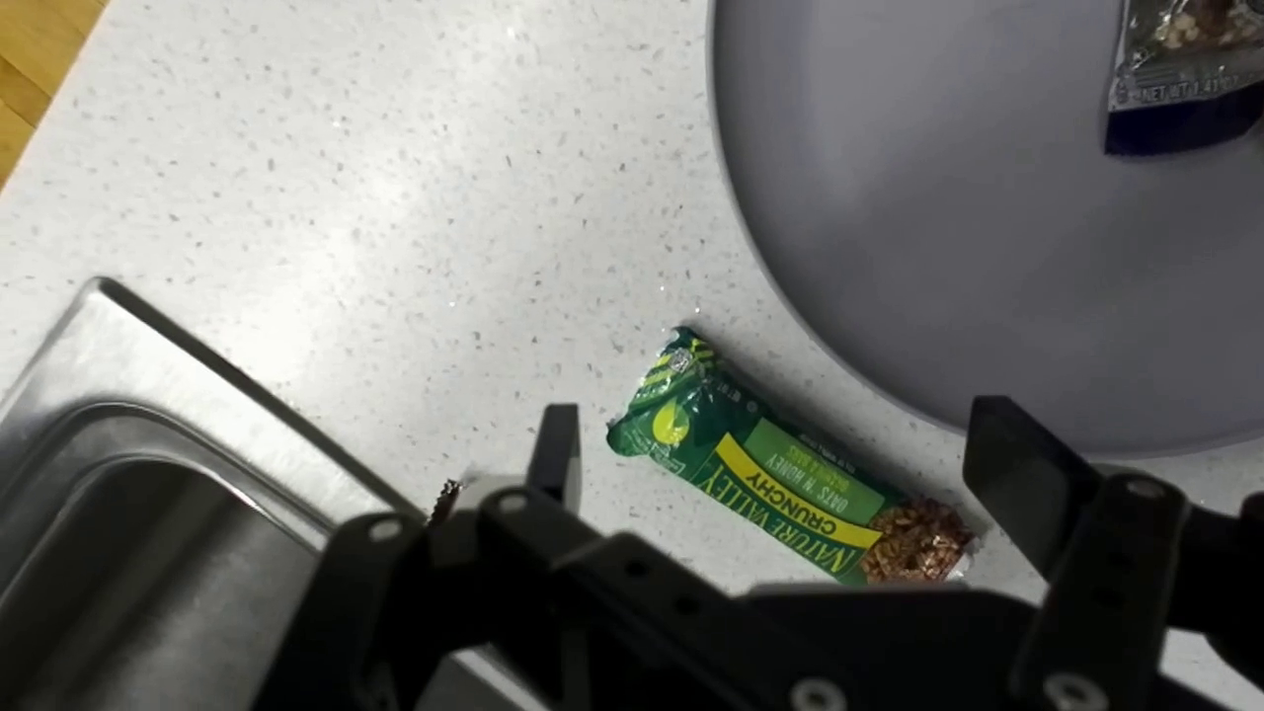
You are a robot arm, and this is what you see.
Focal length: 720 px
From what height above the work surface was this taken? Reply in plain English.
The camera is 253 millimetres above the work surface.
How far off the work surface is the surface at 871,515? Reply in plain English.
The surface at 871,515 is 24 millimetres above the work surface.
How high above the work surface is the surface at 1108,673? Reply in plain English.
Relative to the work surface, the height of the surface at 1108,673 is 190 millimetres.
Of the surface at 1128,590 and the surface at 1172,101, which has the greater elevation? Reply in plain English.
The one that's higher is the surface at 1128,590.
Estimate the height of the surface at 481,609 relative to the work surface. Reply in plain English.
Relative to the work surface, the height of the surface at 481,609 is 157 millimetres.
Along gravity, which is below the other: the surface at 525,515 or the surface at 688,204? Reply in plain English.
Of the surface at 525,515 and the surface at 688,204, the surface at 688,204 is lower.
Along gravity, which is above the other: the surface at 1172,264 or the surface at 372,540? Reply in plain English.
The one that's higher is the surface at 372,540.
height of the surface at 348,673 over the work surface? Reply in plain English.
Measured up from the work surface, the surface at 348,673 is at 190 millimetres.
